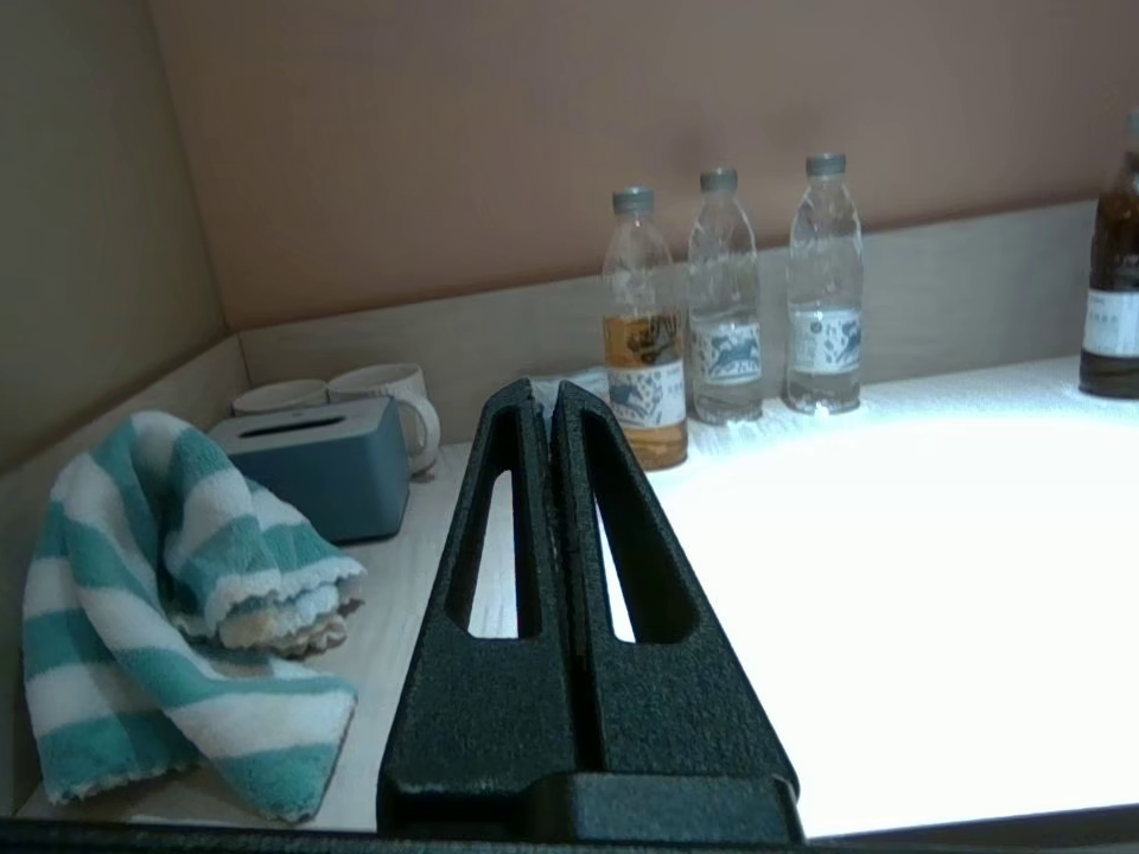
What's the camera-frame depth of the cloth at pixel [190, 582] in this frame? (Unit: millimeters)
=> The cloth at pixel [190, 582] sits about 418 mm away.
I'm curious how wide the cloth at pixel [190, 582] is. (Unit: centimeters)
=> 17.9 cm
